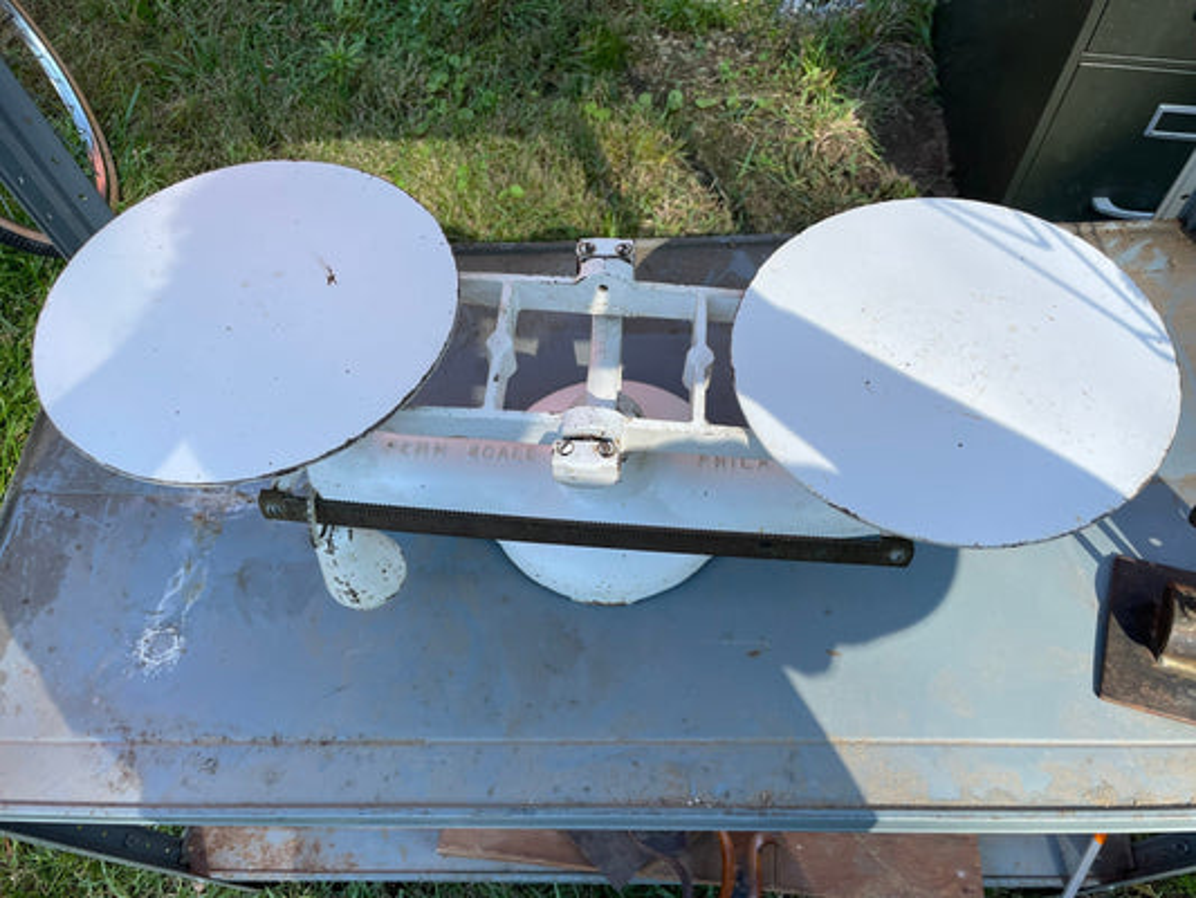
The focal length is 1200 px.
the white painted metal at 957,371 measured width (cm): 24.3
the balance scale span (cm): 63.6
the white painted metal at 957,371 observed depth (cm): 64.3
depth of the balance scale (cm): 64.8
